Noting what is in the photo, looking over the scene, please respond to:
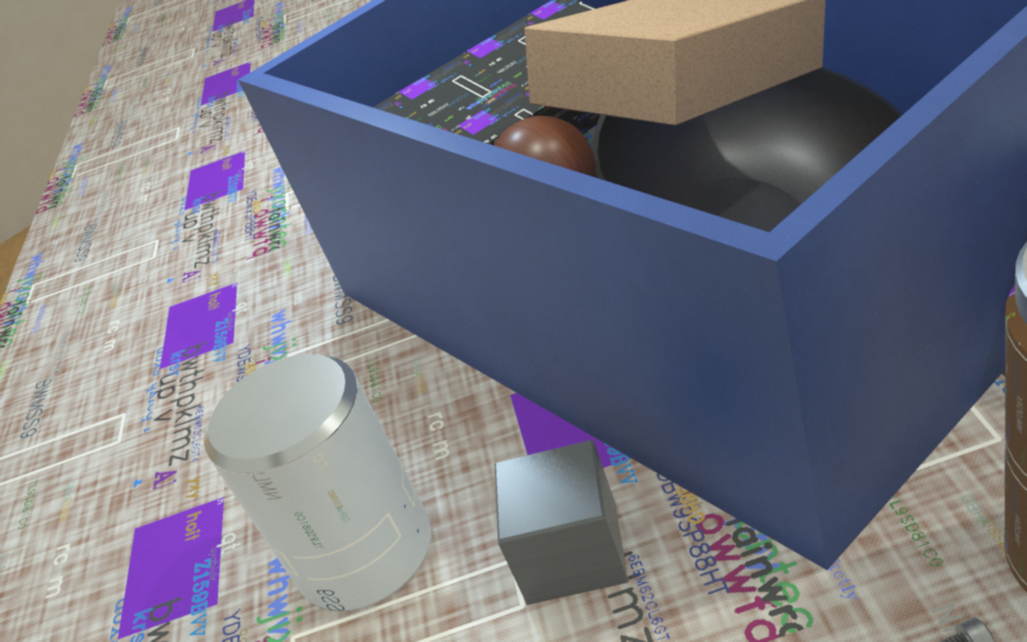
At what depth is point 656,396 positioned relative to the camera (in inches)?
18.22

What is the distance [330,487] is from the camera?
45.0 cm

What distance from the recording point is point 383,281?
644 millimetres

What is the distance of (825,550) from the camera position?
1.425ft

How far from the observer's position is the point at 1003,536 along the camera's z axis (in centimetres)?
43.0

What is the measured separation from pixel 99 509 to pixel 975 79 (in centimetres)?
52.5

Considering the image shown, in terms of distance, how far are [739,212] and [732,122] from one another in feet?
0.22

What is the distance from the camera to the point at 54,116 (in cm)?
322.8

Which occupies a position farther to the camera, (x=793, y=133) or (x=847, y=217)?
(x=793, y=133)

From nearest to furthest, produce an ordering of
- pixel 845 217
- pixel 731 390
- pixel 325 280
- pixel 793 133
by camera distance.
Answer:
pixel 845 217, pixel 731 390, pixel 793 133, pixel 325 280

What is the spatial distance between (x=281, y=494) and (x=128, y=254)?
0.50m

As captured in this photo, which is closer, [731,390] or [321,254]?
[731,390]

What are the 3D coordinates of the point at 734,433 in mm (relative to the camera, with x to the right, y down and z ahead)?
(93, 47, 431)

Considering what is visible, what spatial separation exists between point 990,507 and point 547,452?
0.638ft

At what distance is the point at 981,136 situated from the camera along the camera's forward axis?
406 mm

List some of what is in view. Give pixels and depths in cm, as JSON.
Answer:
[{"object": "block", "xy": [558, 523], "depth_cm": 44.2}, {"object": "box", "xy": [671, 55], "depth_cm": 48.3}]

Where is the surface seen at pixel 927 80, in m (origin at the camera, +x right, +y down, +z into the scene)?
(0.246, -0.143, 0.607)

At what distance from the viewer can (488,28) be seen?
2.345 feet
